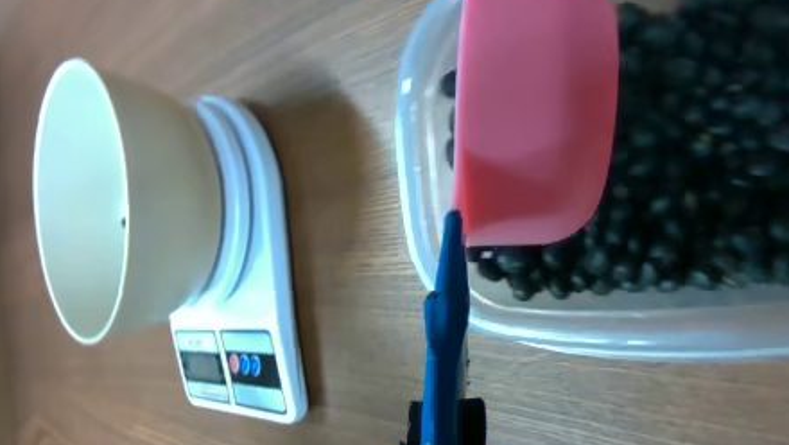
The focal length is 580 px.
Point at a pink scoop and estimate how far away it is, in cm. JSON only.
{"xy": [537, 90], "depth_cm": 12.9}
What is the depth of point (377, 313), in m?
0.327
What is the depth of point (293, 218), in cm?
37.5
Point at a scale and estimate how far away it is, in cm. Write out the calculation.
Position in the image: (234, 325)
Endpoints: (209, 96), (244, 416)
Size in pixels = √((244 − 209)² + (416 − 96)²) = 322 px
Real size ≈ 21.5 cm
Distance from the camera = focal length × real size / size in pixels = 580 × 21.5 / 322 = 38.7 cm
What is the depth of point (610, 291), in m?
0.183
